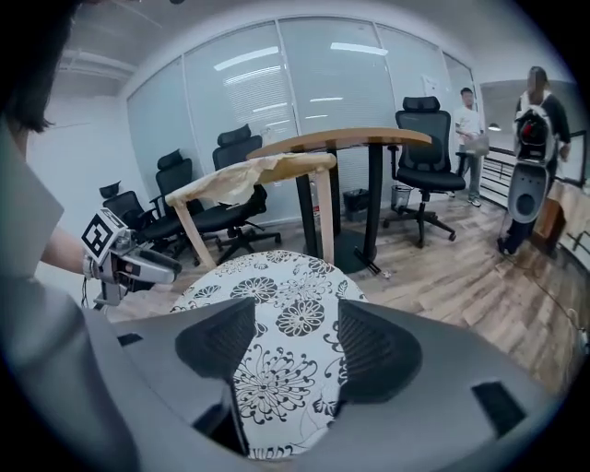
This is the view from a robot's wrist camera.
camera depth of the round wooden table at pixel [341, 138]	318 millimetres.
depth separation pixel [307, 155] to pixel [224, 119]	828 millimetres.
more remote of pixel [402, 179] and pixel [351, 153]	Pixel [351, 153].
